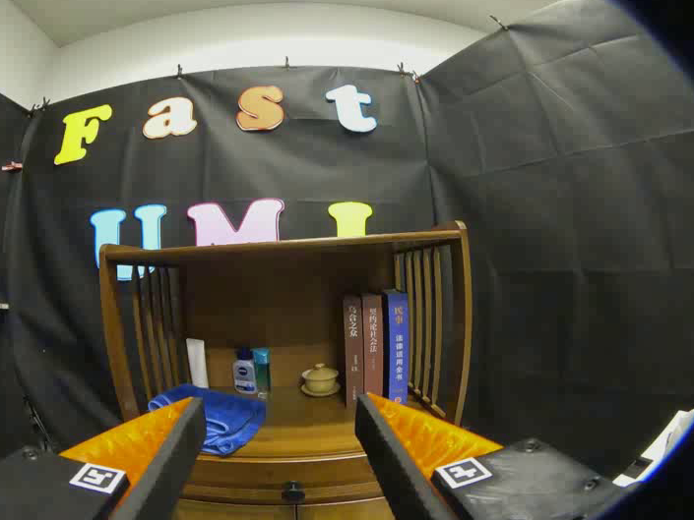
Operator: Tell which is farther away: the dark knob at pixel column 293, row 492 or the blue cloth at pixel column 220, row 418.
Robot: The blue cloth.
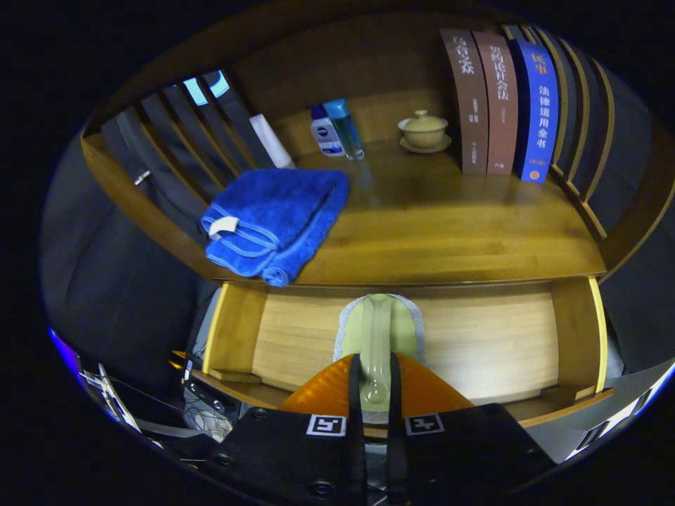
Operator: Tell which is farther away: the folded blue towel at pixel column 273, row 221 or the pale green brush at pixel column 378, row 330.
Robot: The folded blue towel.
